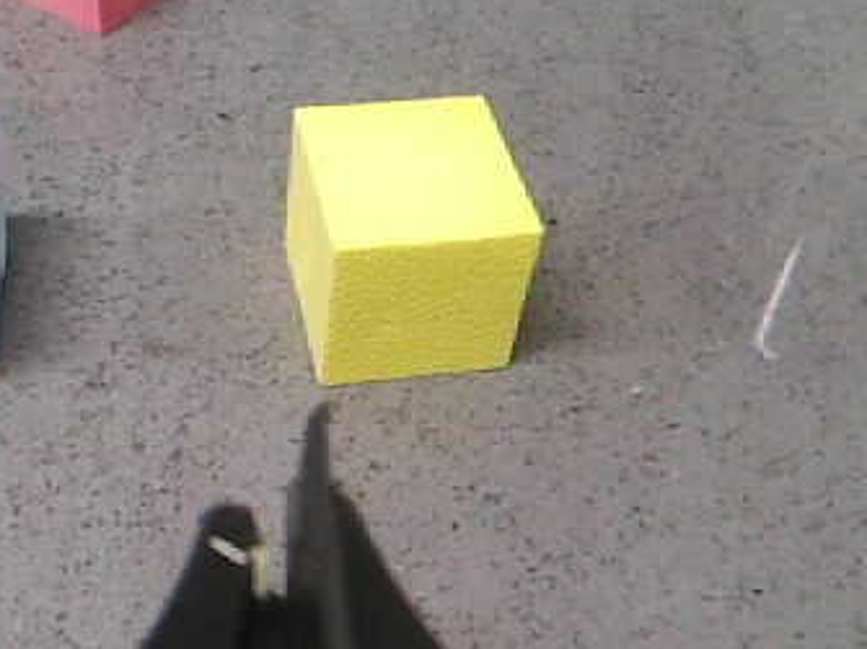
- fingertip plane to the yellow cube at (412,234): 229 mm.
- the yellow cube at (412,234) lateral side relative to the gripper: Right.
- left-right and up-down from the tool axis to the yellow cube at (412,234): 37 mm to the right and 47 mm down.
